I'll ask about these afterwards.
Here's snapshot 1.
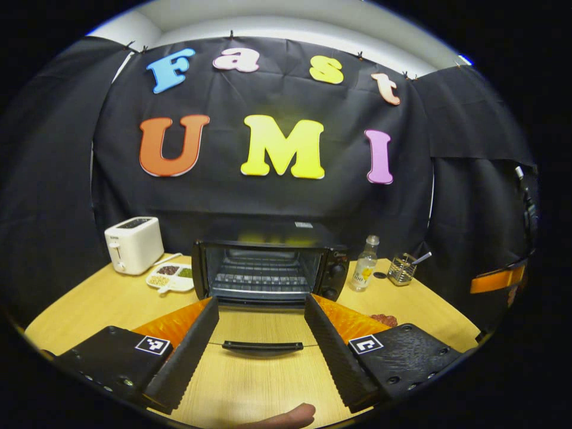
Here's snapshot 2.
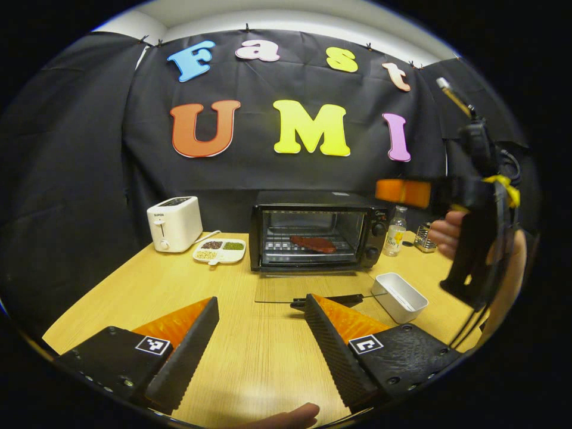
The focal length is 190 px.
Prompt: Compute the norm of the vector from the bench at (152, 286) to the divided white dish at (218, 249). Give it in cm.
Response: Approximately 24.4 cm.

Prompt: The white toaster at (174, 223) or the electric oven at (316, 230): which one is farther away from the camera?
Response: That's the electric oven.

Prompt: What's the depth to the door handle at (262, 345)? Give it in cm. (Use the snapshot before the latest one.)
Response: Roughly 24.6 cm.

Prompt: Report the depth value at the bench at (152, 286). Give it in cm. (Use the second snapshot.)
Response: It's 34.3 cm away.

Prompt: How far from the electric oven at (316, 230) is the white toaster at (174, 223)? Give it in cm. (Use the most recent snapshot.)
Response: Close to 46.6 cm.

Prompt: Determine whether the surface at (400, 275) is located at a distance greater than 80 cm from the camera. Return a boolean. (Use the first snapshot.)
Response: false

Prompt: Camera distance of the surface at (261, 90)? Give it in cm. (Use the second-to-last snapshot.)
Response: Depth: 68.2 cm.

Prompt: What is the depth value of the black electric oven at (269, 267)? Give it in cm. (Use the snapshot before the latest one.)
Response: Somewhere near 54.4 cm.

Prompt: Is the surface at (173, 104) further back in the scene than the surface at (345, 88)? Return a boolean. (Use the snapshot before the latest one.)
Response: false

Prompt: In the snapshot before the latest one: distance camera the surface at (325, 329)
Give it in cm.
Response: Around 9.4 cm.

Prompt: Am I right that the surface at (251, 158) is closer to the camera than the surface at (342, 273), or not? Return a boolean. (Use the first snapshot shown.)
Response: false

